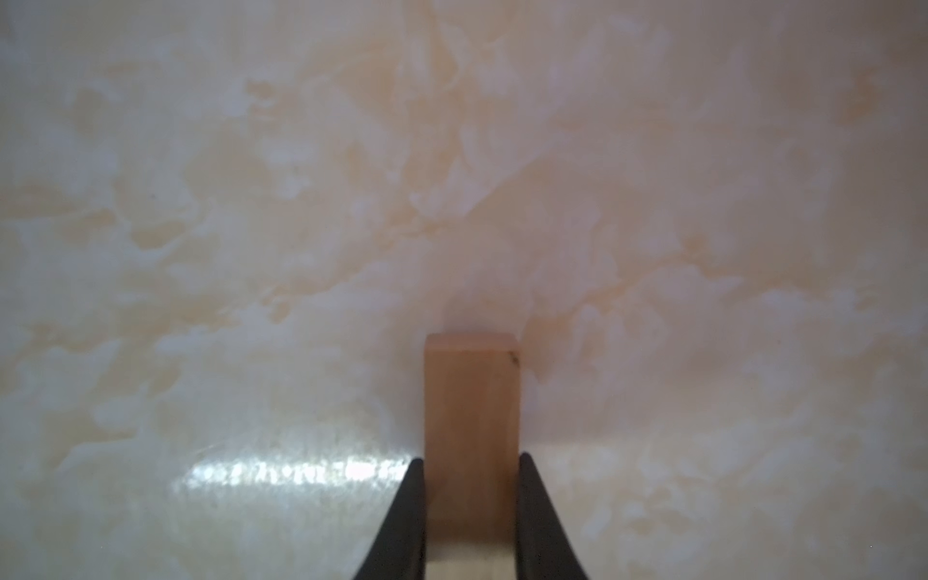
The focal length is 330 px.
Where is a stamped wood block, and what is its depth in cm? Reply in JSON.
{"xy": [471, 361], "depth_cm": 7.9}
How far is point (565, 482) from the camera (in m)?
0.11
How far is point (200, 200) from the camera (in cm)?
8.6
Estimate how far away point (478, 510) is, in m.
0.08
